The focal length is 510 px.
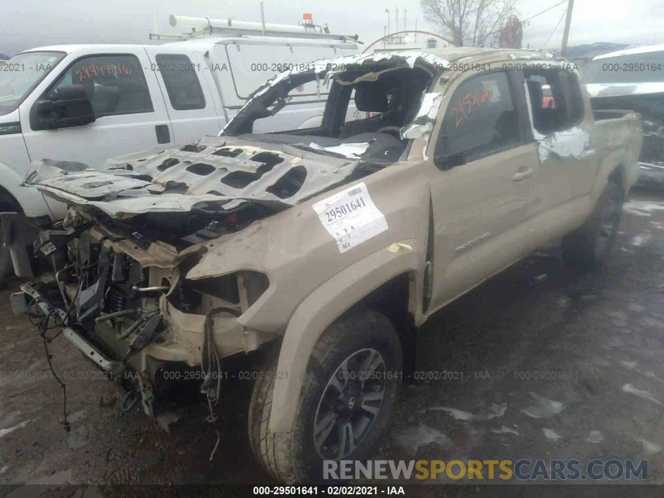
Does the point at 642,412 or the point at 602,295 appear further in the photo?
the point at 602,295

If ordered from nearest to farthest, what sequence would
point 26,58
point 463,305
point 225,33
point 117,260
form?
point 117,260 < point 463,305 < point 26,58 < point 225,33

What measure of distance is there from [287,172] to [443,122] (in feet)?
2.98

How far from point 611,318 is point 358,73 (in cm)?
261

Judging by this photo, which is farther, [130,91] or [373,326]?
[130,91]

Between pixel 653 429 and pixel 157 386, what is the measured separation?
250 cm

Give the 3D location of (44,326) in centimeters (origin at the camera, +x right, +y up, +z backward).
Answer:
(-138, -37, -244)

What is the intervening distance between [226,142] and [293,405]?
6.10ft

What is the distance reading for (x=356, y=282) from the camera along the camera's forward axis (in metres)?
2.07

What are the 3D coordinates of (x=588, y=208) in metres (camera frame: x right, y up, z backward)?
(2.01, 0.32, -3.99)

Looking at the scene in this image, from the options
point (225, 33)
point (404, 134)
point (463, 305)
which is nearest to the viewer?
point (404, 134)

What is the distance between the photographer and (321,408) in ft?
7.09

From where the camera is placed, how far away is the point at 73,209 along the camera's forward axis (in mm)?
2588

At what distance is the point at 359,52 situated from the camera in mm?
7625

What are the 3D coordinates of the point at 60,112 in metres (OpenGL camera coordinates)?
(-2.32, 1.17, -4.34)

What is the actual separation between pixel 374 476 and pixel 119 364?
1.29 meters

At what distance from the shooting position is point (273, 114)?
13.0ft

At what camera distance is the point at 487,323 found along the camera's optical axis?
150 inches

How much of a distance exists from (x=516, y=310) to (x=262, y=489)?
8.16 feet

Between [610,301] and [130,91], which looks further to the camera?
[130,91]

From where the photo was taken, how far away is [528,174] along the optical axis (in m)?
3.21

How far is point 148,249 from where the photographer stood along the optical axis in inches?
81.3

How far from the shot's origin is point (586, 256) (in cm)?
448
